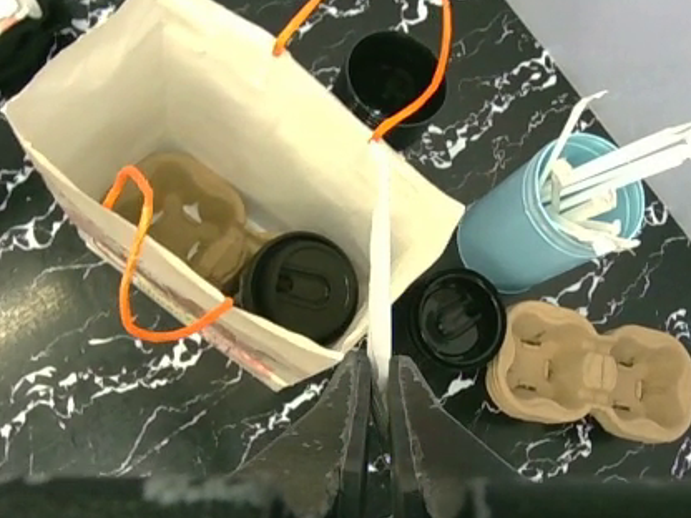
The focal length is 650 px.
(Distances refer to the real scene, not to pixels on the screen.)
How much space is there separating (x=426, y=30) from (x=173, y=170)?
331mm

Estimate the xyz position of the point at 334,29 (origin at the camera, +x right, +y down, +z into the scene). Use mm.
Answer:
(-11, -241, 691)

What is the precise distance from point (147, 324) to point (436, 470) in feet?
1.713

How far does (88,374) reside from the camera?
1.787 ft

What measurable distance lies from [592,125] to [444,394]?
36.8cm

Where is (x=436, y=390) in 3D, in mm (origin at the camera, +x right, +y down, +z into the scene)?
(87, 126, 614)

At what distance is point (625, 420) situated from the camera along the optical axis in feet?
1.909

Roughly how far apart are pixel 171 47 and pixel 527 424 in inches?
18.29

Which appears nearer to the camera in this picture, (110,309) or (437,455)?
(437,455)

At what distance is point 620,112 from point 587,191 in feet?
0.707

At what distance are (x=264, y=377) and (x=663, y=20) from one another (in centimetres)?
50.6

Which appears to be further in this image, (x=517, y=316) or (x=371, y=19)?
(x=371, y=19)

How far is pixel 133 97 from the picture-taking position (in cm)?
43.2

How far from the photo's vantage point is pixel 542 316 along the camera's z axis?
59.3 centimetres

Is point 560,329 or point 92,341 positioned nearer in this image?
point 92,341

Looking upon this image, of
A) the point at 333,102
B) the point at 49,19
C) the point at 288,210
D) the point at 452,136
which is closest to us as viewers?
the point at 333,102

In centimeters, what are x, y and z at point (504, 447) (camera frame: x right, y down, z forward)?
(15.4, 18.2, 61.6)

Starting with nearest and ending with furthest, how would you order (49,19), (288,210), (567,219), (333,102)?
(333,102)
(567,219)
(288,210)
(49,19)

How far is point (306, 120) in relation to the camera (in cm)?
40.1

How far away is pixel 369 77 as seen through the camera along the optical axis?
0.590 m

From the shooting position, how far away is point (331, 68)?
2.225 ft

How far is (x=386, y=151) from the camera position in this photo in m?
0.365

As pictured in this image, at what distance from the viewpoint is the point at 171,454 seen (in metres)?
0.544
